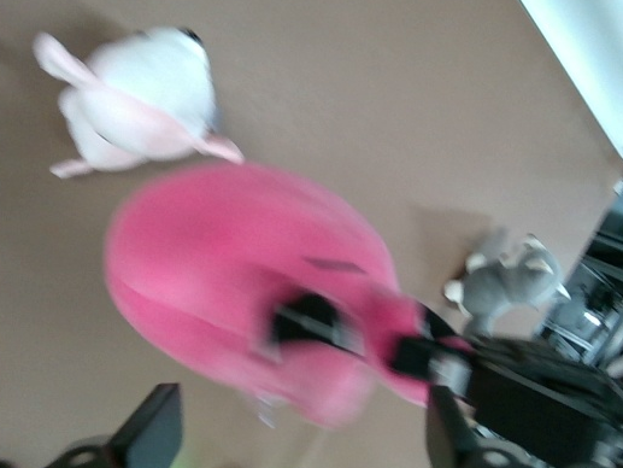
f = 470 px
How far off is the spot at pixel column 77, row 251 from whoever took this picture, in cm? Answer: 53.3 centimetres.
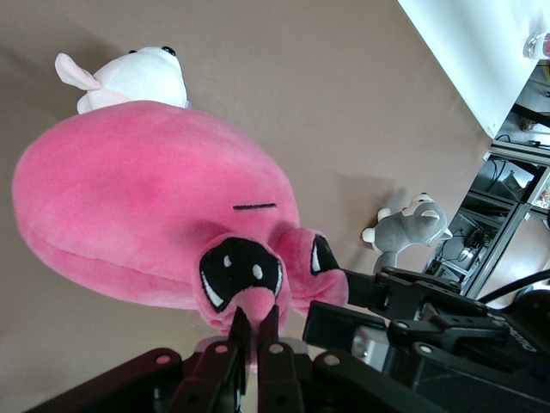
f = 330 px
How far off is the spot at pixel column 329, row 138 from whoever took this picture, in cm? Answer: 71.5 centimetres.
